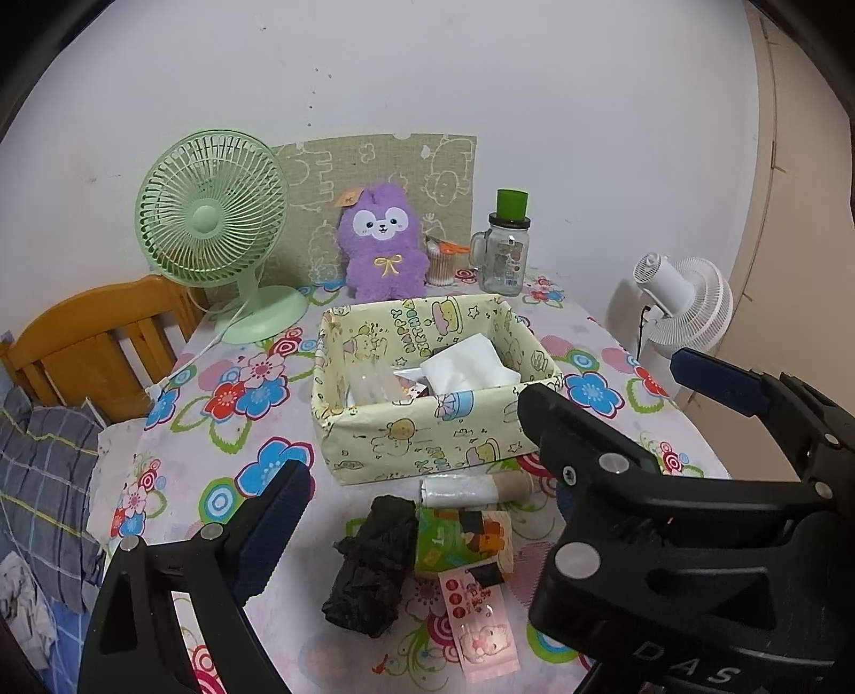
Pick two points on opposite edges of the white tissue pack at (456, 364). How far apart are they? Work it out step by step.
True span: about 7.7 cm
Endpoints: (421, 369), (500, 358)
Apparent span = sqrt((500 - 421)^2 + (369 - 358)^2) = 80 px
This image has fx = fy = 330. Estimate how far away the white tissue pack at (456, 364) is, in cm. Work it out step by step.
Depth = focal length * true span / apparent span = 330 * 7.7 / 80 = 31.8 cm
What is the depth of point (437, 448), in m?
0.256
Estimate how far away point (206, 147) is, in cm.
24.4
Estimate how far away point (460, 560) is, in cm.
20.4
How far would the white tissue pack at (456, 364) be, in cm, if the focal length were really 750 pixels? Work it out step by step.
Depth = focal length * true span / apparent span = 750 * 7.7 / 80 = 72.2 cm
